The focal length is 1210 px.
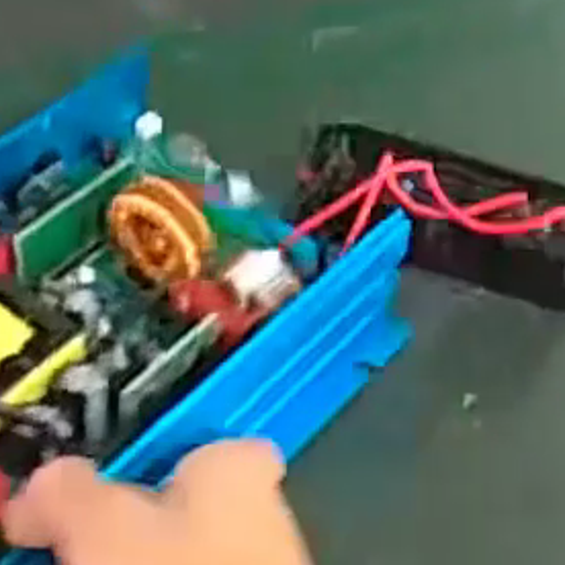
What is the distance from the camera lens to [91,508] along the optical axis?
1.048ft

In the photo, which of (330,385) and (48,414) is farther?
(330,385)

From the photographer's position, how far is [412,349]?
0.482 m

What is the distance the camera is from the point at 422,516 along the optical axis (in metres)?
0.441

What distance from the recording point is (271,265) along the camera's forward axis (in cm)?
43.6

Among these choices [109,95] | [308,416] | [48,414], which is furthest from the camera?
[109,95]

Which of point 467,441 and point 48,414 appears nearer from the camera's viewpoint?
point 48,414

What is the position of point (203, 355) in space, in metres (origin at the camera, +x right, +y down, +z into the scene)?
(-0.027, 0.025, 0.421)

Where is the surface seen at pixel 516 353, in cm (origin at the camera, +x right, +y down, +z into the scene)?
(9.0, 2.6, 47.6)

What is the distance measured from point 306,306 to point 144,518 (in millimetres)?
139

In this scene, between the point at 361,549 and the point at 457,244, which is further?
the point at 457,244

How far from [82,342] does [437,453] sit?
0.137 metres

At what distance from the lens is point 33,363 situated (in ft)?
1.327

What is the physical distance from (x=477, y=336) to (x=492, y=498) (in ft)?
0.219

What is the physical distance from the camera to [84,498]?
1.072 feet

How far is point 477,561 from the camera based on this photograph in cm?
42.9

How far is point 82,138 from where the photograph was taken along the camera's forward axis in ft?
1.617

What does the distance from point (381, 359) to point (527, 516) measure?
0.263ft

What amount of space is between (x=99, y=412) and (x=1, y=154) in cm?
11.9

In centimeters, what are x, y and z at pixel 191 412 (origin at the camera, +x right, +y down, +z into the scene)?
(-2.9, 4.1, 39.2)

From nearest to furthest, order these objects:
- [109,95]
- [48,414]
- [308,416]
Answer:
[48,414] < [308,416] < [109,95]

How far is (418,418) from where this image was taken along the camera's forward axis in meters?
0.465

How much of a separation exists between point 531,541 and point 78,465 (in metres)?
0.173
